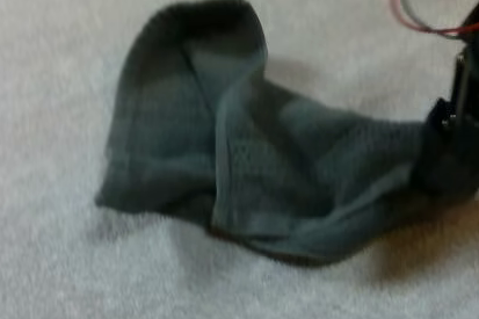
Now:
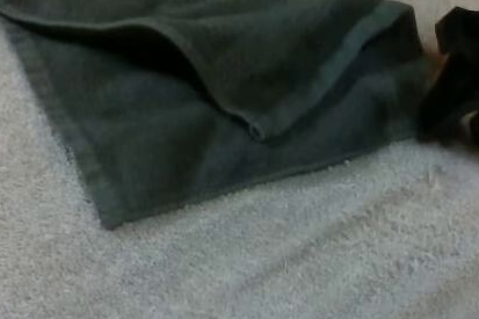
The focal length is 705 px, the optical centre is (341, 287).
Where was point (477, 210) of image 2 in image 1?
out of view
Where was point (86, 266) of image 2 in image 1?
[235, 264]
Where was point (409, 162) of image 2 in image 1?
out of view
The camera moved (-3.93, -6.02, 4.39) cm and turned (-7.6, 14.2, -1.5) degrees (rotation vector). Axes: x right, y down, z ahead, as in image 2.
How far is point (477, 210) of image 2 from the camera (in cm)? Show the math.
Same point in image 1: out of view, so can't triangulate
Depth by eye ≈ 46.3 cm
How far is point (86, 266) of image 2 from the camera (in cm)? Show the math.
Same point in image 1: (235, 264)
Lens distortion: small
With the camera's turn undone = (235, 264) rotated by (7.6, -14.2, 1.5) degrees = (44, 158)
Parallax in y = 158 - 266 = -108 px
Pixels from centre = 158 - 287 = -129 px
Depth = (focal length · move down - pixels from centre · move ahead) / parallax = (705 · (-6.02) - (-129) · 4.39) / (-108) = (-4244.1 - (-566.31)) / (-108) = -3677.79 / (-108) = 34.1 cm
